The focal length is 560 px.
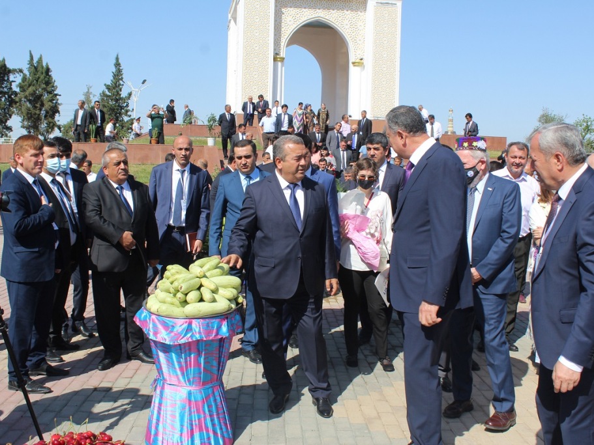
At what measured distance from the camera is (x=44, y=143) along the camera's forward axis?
561 cm

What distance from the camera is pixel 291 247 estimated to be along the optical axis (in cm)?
454

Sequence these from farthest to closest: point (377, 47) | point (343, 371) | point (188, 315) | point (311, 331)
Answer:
point (377, 47) > point (343, 371) > point (311, 331) > point (188, 315)

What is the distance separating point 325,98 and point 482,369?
31083 millimetres

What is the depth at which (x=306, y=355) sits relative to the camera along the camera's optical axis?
4.64 m

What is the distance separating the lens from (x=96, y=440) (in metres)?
3.36

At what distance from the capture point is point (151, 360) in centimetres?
566

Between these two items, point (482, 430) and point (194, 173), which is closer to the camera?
point (482, 430)

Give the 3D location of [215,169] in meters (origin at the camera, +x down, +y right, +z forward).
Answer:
(-1.94, -2.99, 20.55)

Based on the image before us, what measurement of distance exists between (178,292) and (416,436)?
188 cm

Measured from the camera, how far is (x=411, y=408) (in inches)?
148

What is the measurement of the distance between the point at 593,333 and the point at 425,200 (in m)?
1.25

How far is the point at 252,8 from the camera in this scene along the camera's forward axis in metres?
28.4

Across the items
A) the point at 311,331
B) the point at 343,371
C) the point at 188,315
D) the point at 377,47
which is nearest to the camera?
the point at 188,315

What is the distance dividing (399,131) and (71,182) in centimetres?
430

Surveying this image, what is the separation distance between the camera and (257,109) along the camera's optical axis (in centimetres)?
2494

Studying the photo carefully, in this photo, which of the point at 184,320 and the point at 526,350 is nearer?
the point at 184,320

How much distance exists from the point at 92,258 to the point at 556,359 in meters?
4.16

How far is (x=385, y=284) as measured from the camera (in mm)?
4456

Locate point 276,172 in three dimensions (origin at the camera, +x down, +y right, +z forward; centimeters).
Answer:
(-43, -18, 477)

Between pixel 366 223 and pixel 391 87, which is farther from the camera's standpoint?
pixel 391 87

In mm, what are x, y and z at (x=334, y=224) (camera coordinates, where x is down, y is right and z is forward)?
(19, 372, 5625)

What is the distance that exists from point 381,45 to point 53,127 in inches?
1610
